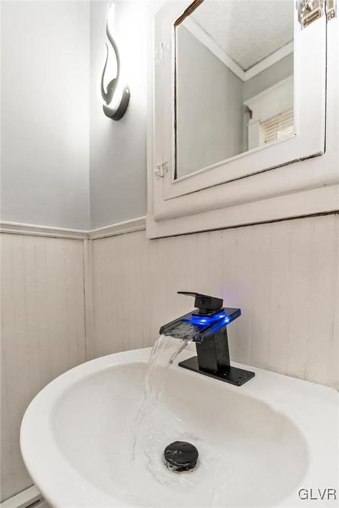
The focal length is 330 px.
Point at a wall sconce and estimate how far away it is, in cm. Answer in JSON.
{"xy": [114, 84], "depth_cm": 104.2}
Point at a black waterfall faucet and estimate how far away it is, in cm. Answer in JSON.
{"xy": [208, 338], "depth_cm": 61.5}
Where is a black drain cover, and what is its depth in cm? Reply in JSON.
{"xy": [181, 456], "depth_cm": 52.2}
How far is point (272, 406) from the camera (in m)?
0.51
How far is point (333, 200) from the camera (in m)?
0.55
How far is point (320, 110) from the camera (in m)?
0.56
